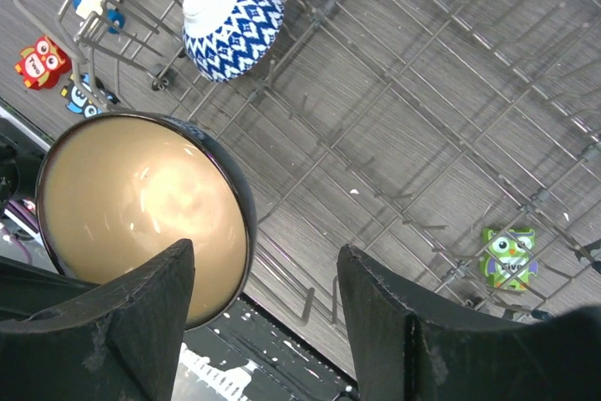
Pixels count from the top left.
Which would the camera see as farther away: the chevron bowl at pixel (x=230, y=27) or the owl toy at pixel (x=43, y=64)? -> the owl toy
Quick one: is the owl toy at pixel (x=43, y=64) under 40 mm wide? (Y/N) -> N
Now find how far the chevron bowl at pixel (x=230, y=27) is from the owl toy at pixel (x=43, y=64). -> 305 mm
